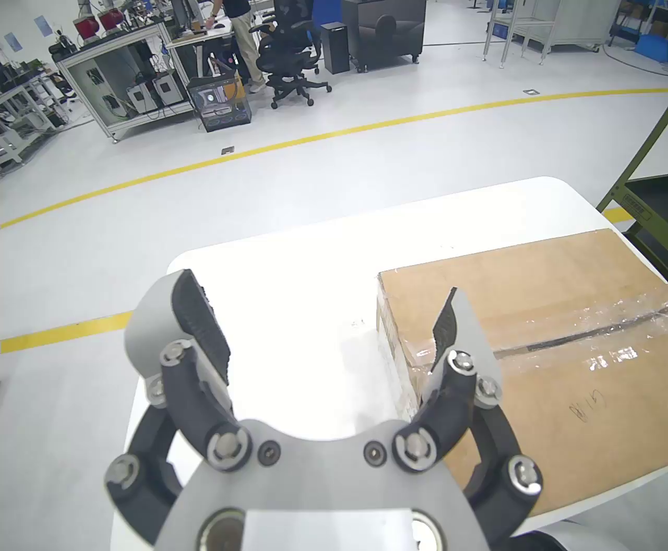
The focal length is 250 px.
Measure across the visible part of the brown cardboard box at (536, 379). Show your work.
Real span ≈ 21.6 cm
Edge pixels: (511, 247), (561, 506)
Span in pixels = √((561 - 511)² + (506 - 247)²) = 264 px
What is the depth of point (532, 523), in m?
0.240
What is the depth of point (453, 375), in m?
0.078
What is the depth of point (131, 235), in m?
1.530
